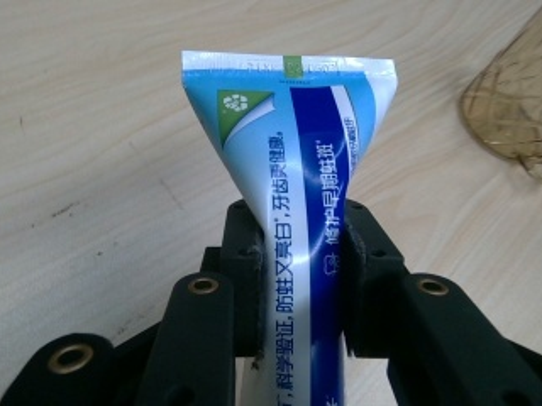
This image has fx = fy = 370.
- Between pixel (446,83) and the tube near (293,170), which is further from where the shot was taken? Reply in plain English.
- Comparing how far the tube near (293,170) and pixel (446,83) are from the camera, the farther is pixel (446,83).
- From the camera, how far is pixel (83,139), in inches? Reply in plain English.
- The range from the camera to pixel (83,139) is 7.0 inches.
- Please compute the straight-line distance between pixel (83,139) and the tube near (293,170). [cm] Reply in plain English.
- Pixel (83,139) and the tube near (293,170) sit about 13.9 centimeters from each other.
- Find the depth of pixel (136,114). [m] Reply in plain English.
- From the lens, pixel (136,114) is about 0.193 meters away.
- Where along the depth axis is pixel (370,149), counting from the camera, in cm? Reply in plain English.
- The estimated depth of pixel (370,149) from the camera is 22.7 centimeters.
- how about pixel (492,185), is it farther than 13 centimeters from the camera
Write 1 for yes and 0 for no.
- 1
